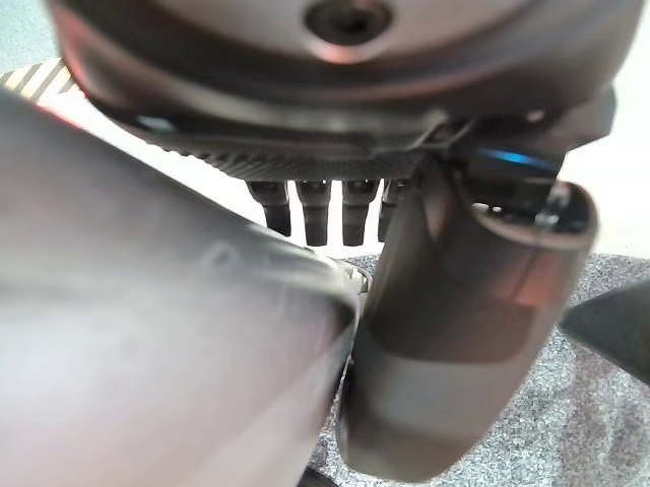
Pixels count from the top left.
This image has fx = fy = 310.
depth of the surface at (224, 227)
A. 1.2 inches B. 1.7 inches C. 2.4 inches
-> C. 2.4 inches
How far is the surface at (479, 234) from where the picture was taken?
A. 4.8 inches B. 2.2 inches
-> B. 2.2 inches
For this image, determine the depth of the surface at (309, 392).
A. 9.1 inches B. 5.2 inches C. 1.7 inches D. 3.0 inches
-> D. 3.0 inches
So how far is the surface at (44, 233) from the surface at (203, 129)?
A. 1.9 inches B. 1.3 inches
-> B. 1.3 inches
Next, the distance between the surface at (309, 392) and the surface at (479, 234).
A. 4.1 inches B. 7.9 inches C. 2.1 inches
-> C. 2.1 inches
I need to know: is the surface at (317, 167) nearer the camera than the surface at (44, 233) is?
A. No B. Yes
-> A. No
